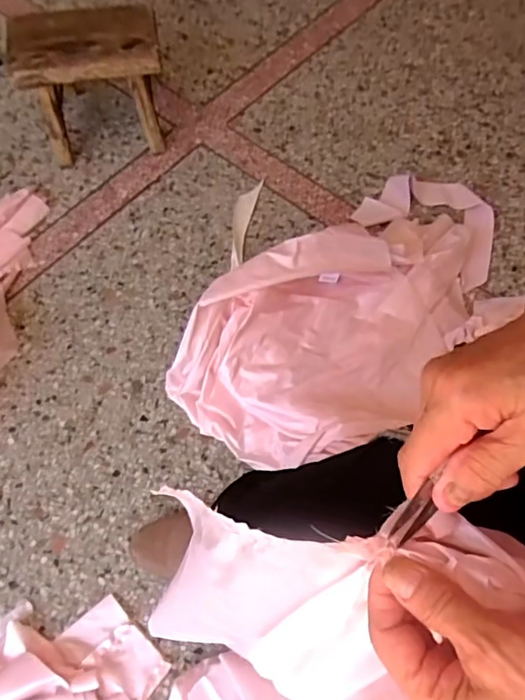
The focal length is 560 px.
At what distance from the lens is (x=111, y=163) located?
1148mm

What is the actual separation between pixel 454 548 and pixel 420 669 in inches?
2.51

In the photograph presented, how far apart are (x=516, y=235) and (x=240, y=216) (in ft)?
1.68

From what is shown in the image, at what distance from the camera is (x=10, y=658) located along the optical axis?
698mm

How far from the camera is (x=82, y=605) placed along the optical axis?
74.5 cm

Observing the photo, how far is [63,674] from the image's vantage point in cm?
68.3

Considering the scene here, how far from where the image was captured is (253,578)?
0.33 m

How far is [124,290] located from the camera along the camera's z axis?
99.8 centimetres

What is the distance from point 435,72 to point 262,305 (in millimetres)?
774

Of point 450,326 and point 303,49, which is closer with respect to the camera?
point 450,326

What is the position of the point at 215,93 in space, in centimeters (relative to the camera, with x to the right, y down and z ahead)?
(-9.3, -51.6, 122.7)

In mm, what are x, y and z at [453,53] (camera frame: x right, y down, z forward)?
(425, -644, 1307)

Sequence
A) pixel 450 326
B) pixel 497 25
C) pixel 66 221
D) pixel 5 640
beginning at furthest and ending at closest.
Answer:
pixel 497 25, pixel 66 221, pixel 450 326, pixel 5 640

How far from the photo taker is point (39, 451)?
2.814 feet

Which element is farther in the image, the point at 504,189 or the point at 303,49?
the point at 303,49

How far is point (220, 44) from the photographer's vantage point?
1.31 m

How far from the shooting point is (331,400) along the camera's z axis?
822 mm

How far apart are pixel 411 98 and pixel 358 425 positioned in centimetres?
79.5

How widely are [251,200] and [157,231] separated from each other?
0.19 m

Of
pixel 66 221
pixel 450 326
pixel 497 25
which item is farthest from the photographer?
pixel 497 25

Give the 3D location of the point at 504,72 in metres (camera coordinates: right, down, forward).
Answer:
(0.522, -0.587, 1.259)

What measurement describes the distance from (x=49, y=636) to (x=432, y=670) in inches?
25.76
